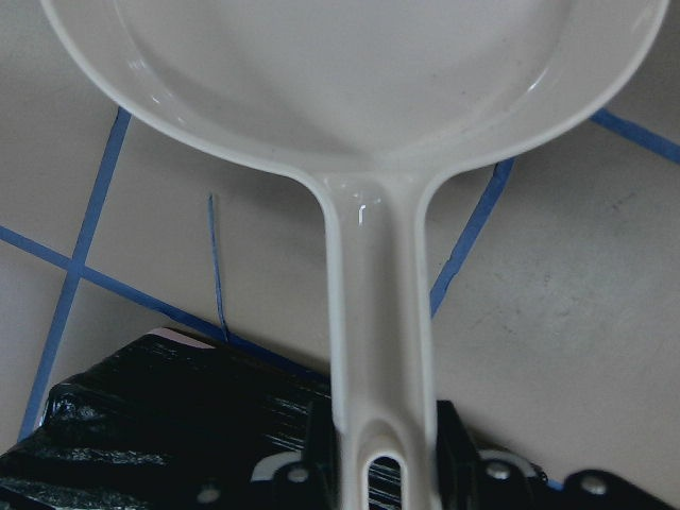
<question>whether the spot at (359, 219) is farther from the viewer than the spot at (152, 456)
Return a boolean.</question>
<answer>false</answer>
<question>whether the spot at (353, 335) is farther from the viewer than the spot at (129, 153)
Return a boolean.</question>
<answer>false</answer>
<question>whether the spot at (525, 67) is farther from the viewer than the spot at (72, 146)
Return a boolean.</question>
<answer>false</answer>
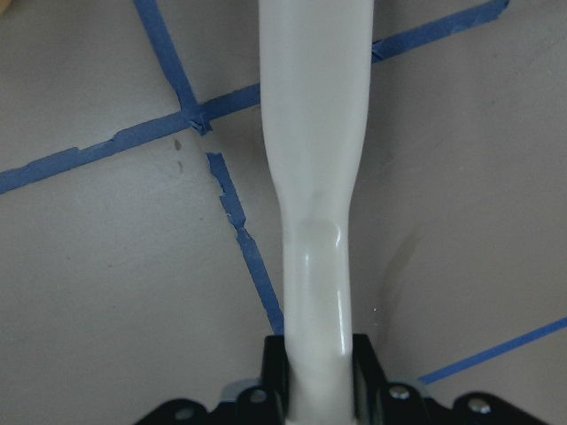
<question>whether the spot at (175, 80) is farther from the viewer than the spot at (389, 336)
Return a boolean.</question>
<answer>false</answer>
<question>whether the spot at (76, 67) is farther from the viewer than the spot at (365, 243)
Return a boolean.</question>
<answer>false</answer>
<question>whether the spot at (413, 127) is farther from the viewer than the spot at (390, 389)
Return a boolean.</question>
<answer>true</answer>
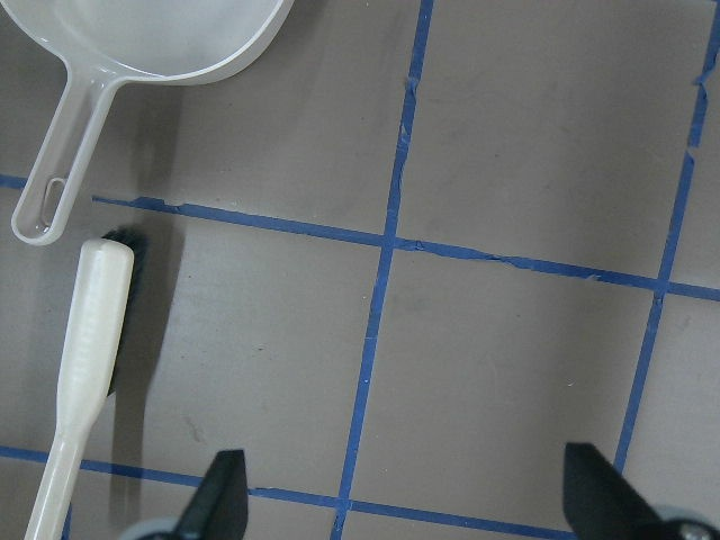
<question>whether the spot at (68, 56) is farther from the viewer than the spot at (457, 135)
Return a boolean.</question>
<answer>false</answer>
